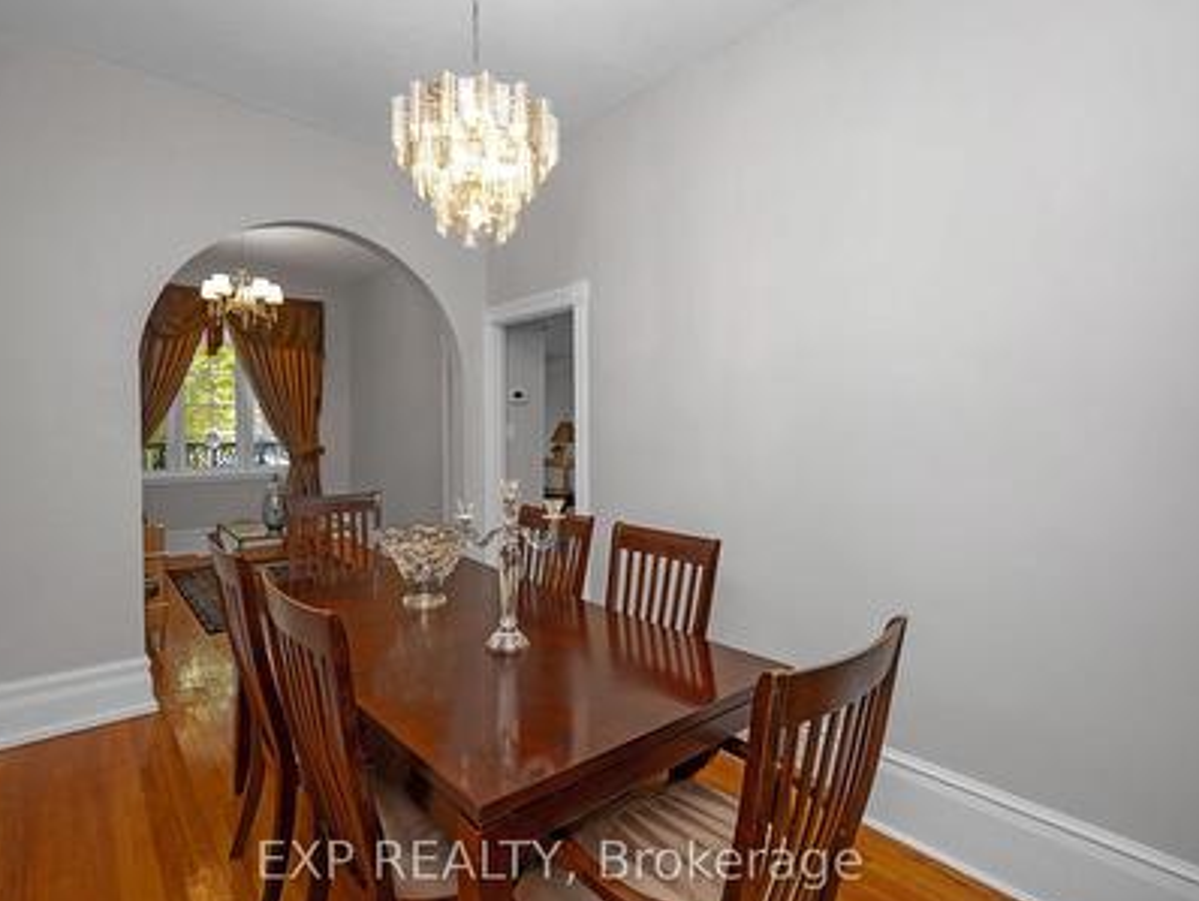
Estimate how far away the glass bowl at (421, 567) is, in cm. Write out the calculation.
Edges: (378, 549), (465, 549)
Actual span ≈ 26.4 cm
Span in pixels = 465 - 378 = 87 px
Focal length ≈ 650 px
Depth = focal length · actual span / span in pixels = 650 · 26.4 / 87 = 197.2 cm
